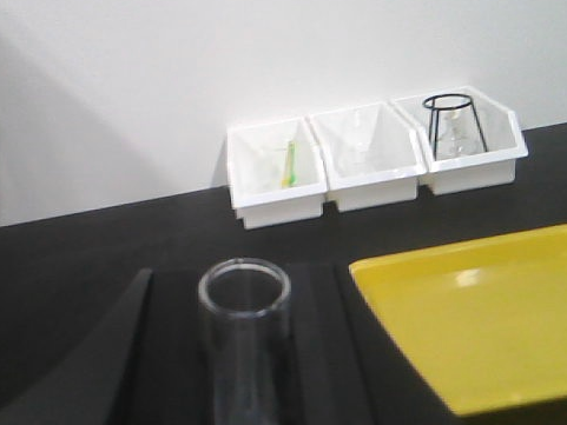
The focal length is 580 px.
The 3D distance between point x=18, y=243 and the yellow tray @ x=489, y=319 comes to 82 centimeters.
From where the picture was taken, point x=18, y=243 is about 106 centimeters away.
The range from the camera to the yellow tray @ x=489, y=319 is 69 centimeters.
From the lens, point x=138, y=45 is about 102 centimeters away.
